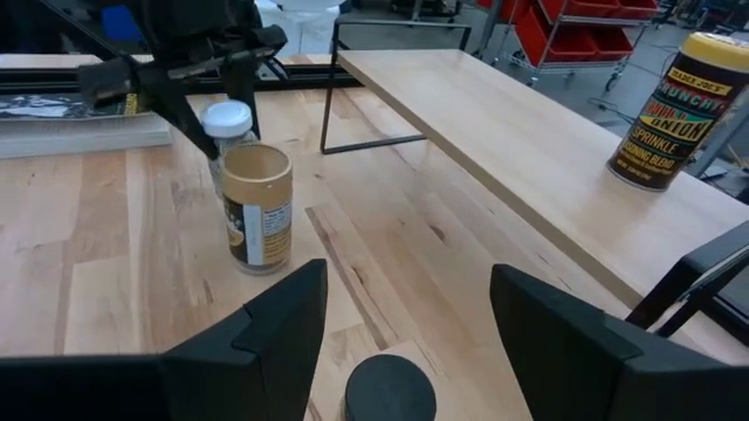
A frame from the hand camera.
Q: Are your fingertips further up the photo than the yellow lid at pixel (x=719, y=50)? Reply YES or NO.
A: NO
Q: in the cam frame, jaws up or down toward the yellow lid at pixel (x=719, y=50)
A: up
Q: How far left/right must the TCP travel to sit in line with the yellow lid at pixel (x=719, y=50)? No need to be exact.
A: 21 centimeters to the right
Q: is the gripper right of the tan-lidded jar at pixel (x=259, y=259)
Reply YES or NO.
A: YES
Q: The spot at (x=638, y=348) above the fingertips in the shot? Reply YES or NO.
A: NO
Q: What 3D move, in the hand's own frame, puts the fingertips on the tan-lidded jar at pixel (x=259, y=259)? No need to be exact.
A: 12 centimeters to the left, 10 centimeters down and 21 centimeters forward
